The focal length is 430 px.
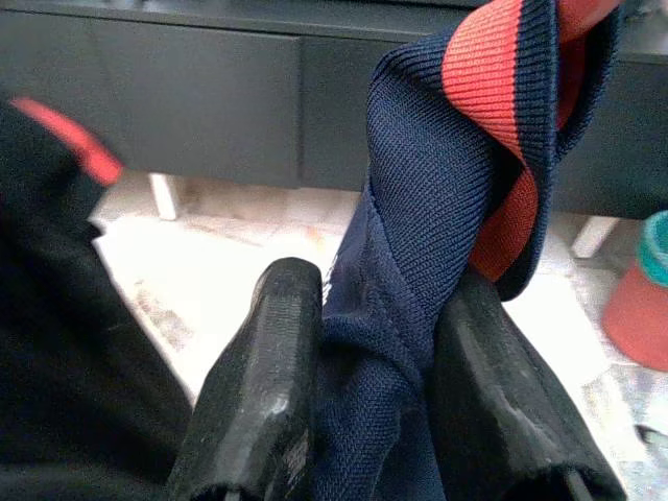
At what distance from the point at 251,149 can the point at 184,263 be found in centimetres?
34.9

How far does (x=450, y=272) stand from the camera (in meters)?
0.071

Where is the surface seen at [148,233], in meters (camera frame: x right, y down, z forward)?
(-0.493, -0.043, 1.092)

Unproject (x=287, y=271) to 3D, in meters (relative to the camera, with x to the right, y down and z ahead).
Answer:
(-0.010, 0.004, 0.080)

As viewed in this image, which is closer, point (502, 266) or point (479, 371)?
point (479, 371)

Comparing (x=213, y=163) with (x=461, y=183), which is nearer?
(x=461, y=183)

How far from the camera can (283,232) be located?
112.6 centimetres

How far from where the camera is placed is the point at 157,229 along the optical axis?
110.6 centimetres

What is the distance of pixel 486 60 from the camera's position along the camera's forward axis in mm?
61

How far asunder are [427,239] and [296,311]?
25 millimetres

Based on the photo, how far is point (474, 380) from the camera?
0.060m

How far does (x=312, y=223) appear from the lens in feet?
3.791

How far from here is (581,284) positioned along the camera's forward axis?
1.054m

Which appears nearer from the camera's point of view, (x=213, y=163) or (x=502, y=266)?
(x=502, y=266)

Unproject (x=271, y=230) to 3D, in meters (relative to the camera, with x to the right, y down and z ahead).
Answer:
(-0.177, -0.053, 1.130)

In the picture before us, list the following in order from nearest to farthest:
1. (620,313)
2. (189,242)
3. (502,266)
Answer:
1. (502,266)
2. (620,313)
3. (189,242)

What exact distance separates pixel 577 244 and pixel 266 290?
3.995 feet

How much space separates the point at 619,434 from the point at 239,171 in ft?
3.000

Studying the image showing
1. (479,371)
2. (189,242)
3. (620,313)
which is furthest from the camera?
(189,242)

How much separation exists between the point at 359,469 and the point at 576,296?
1.117 metres

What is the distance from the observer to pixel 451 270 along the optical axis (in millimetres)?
71

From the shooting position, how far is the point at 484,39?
0.202 ft

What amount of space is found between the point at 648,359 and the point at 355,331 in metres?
1.029
